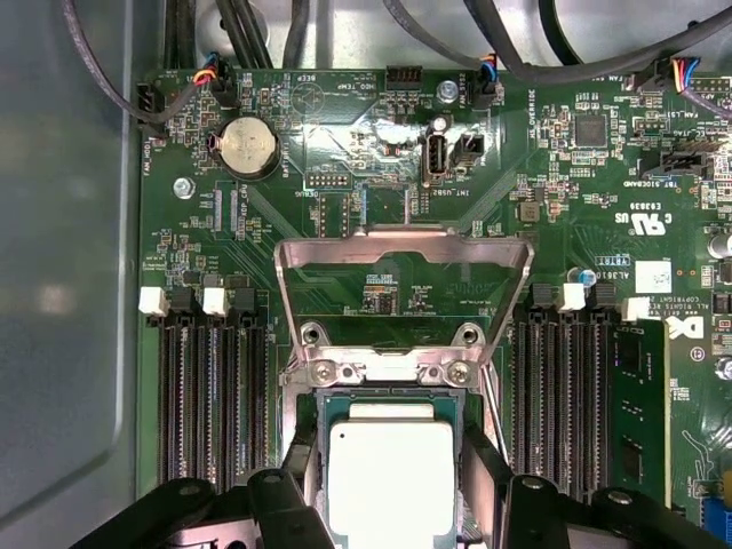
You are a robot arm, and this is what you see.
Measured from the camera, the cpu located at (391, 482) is 5.9 inches away.
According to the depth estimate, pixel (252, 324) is 5.8 inches from the camera.
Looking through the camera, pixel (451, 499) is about 6.0 inches away.
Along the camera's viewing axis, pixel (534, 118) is 6.4 inches out.
